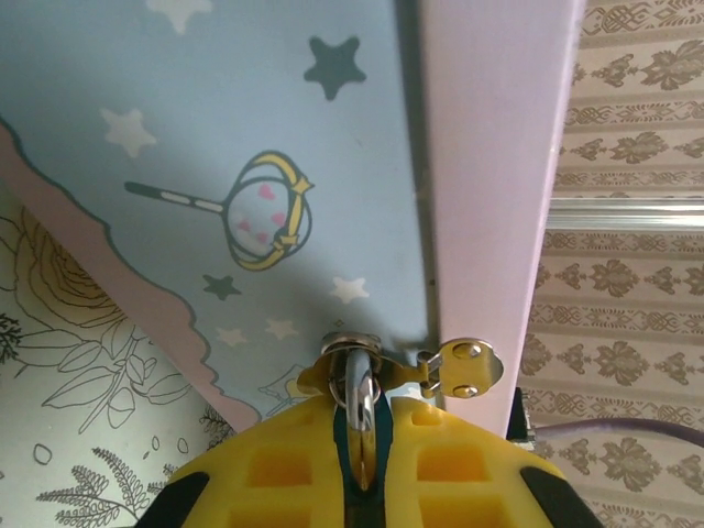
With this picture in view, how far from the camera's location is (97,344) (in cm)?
10.1

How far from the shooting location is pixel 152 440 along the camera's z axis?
4.70 inches

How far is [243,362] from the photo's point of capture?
0.10m

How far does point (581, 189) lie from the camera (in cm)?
72.3

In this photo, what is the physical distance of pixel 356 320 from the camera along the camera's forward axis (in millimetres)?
81

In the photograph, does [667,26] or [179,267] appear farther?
[667,26]

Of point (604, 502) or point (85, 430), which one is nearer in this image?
point (85, 430)

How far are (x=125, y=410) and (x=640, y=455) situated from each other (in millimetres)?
697

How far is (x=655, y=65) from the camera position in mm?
499

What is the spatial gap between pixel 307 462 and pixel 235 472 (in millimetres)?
12

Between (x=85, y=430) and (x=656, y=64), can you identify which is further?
(x=656, y=64)

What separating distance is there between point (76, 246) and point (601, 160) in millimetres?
734

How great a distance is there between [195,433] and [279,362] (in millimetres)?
61

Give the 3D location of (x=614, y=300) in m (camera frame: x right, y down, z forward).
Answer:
(0.418, 0.058, 0.687)

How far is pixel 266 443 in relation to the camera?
73mm

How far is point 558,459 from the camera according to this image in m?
0.61

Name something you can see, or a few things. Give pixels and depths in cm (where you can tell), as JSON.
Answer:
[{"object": "padlock", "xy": [361, 446], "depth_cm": 7.4}, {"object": "blue box", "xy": [220, 133]}]

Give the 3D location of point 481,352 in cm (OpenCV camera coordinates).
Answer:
(2.5, 1.7, 8.5)
